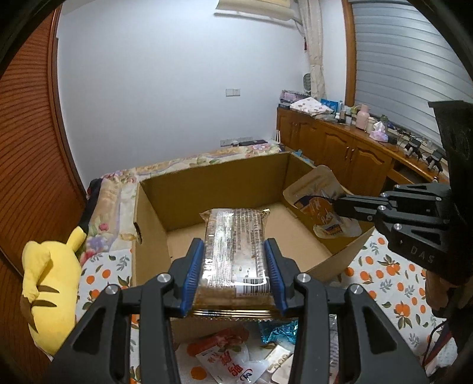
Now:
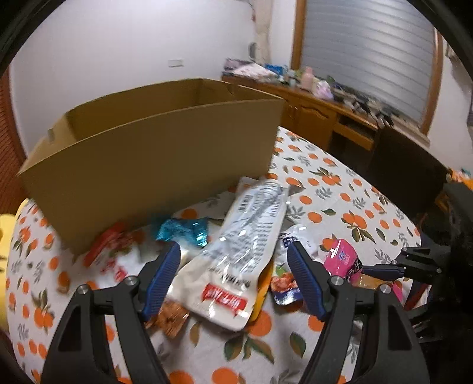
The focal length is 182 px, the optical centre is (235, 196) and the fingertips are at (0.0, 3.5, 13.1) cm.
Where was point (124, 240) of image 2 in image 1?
[233, 340]
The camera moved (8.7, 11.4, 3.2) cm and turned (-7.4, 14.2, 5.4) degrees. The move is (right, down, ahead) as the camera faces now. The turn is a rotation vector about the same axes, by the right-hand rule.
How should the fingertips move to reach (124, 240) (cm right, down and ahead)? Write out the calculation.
Match in image 1: (233, 340)
Lens distortion: too large to triangulate
Depth ≈ 16.8 cm
Right of the camera ≈ -12.1 cm
Down from the camera ≈ 4.8 cm
Offset = (right, down, depth) − fingertips = (-12.1, 4.8, 16.8) − (0.0, 3.5, 13.1) = (-12.1, 1.3, 3.7) cm
Would the fingertips close on that exact spot? no
